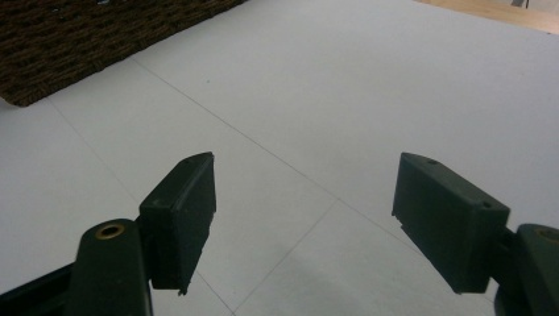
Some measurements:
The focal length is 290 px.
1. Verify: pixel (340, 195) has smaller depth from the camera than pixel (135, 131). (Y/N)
Y
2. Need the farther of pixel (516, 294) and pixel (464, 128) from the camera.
pixel (464, 128)
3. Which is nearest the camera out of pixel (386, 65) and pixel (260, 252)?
Going with pixel (260, 252).
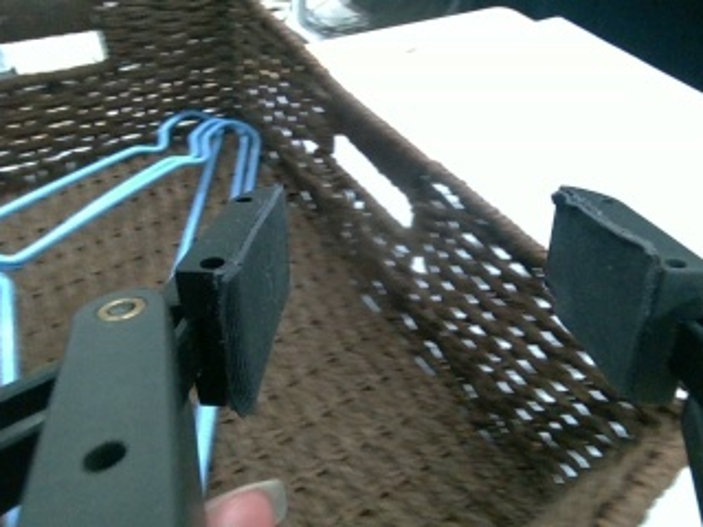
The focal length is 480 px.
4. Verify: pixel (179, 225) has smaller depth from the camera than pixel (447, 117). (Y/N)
Y
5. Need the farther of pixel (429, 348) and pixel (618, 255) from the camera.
pixel (429, 348)
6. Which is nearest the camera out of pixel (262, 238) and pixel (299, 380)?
Going with pixel (262, 238).
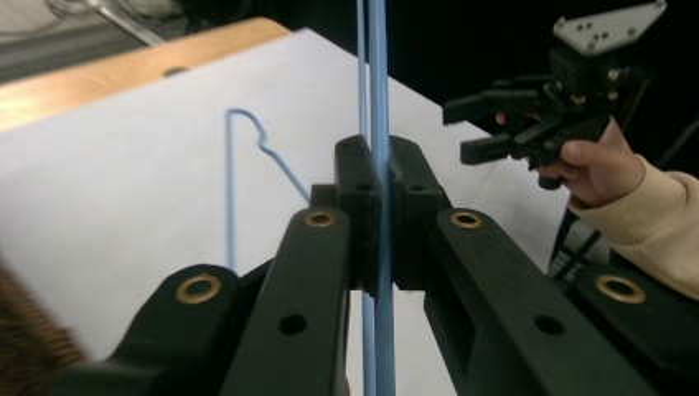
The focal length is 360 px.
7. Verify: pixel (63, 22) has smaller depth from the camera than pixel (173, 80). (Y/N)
N
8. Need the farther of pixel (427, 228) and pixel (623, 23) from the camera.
pixel (623, 23)
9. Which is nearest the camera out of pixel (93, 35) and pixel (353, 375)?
Going with pixel (353, 375).
